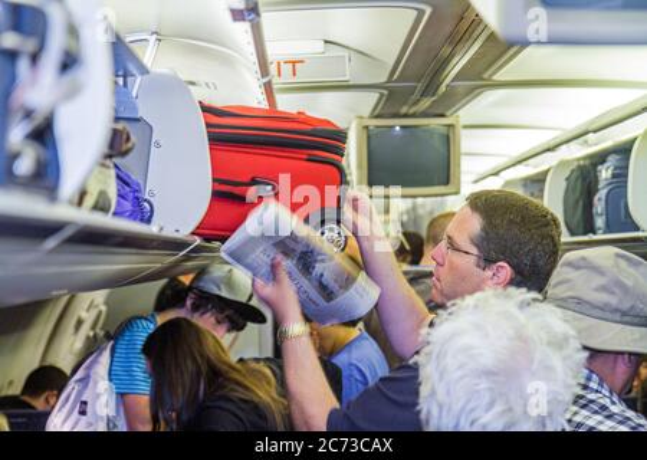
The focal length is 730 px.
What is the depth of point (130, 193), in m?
1.535
